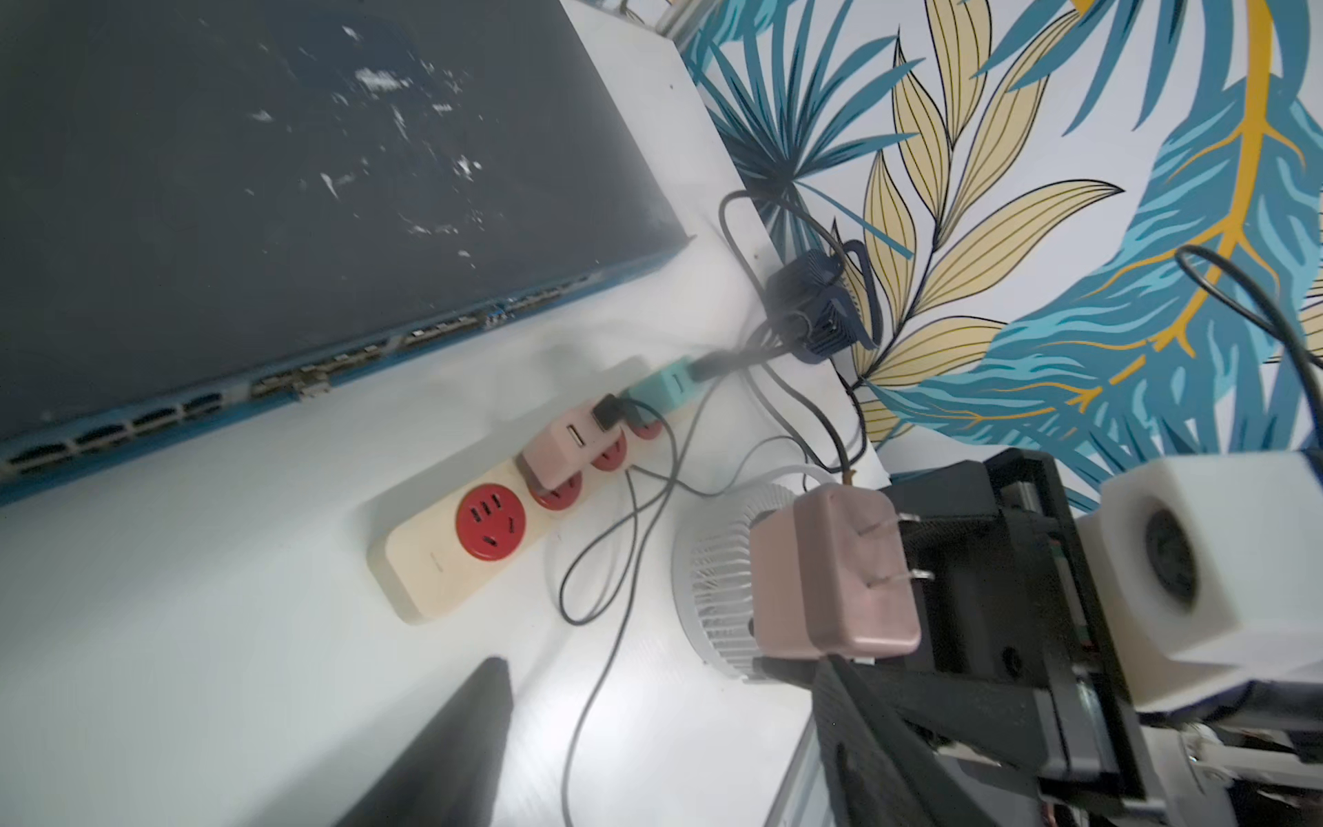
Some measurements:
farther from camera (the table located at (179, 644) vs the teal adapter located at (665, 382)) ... The teal adapter.
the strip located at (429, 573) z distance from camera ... 0.212 m.
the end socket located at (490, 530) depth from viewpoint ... 0.237 m.
